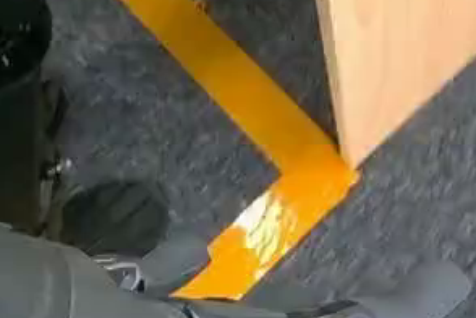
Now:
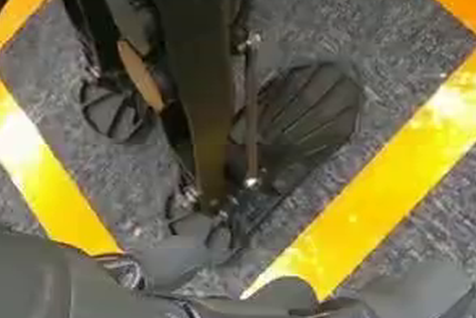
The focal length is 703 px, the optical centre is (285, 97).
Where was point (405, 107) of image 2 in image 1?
[207, 232]
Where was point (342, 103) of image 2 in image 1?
[145, 224]
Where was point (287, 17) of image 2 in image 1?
[99, 133]
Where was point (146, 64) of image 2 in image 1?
out of view
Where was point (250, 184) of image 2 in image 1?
hidden
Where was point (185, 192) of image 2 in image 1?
out of view
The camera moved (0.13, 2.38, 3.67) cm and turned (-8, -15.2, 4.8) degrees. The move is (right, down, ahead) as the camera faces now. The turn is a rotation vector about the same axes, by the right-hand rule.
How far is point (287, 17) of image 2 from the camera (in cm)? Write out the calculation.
Same point in image 1: (99, 133)
Lens distortion: small
Corrected for the turn = (99, 133) rotated by (8, 15.2, -4.8) degrees = (289, 42)
Disparity in y = 42 − 17 = 25 px
Pixels from centre = 42 − 97 = -55 px
Depth = (focal length × move down − pixels from centre × move ahead) ÷ disparity = (703 × 2.38 − (-55) × 3.67) ÷ 25 = (1673.14 − (-201.85)) ÷ 25 = 1874.99 ÷ 25 = 75.0 cm
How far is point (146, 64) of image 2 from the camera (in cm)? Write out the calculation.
Same point in image 1: out of view, so can't triangulate
Estimated depth ≈ 46.8 cm
